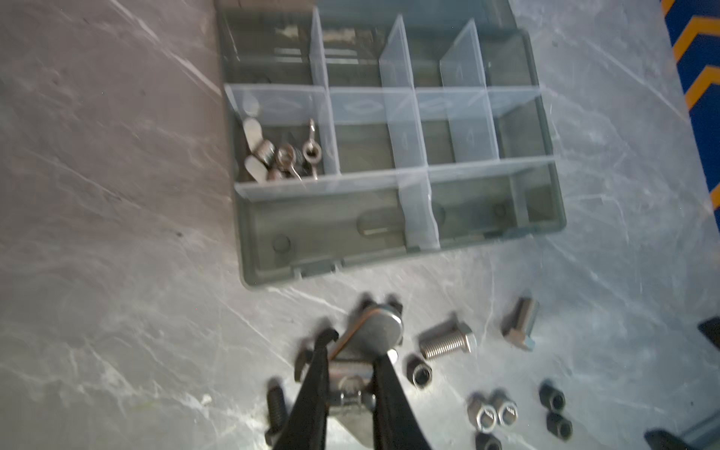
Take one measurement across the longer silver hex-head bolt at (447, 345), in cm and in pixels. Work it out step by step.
Real size ≈ 5.1 cm
Endpoints: (424, 357), (473, 333)
Size in the image = √((473 - 424)² + (357 - 333)²) = 55 px
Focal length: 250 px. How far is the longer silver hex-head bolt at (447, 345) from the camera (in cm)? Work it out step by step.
Depth = focal length × real size / size in the image = 250 × 5.1 / 55 = 23.2 cm
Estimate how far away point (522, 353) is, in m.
0.277
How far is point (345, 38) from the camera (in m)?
0.228
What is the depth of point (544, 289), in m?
0.292
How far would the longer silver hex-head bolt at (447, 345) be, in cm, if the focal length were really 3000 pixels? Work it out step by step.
Depth = focal length × real size / size in the image = 3000 × 5.1 / 55 = 278.2 cm
